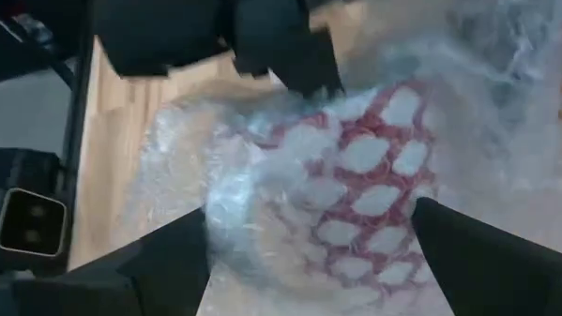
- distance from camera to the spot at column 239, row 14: 8 centimeters
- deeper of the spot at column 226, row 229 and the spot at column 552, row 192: the spot at column 552, row 192
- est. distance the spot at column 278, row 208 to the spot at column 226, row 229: 2 centimeters
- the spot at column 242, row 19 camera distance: 8 centimeters
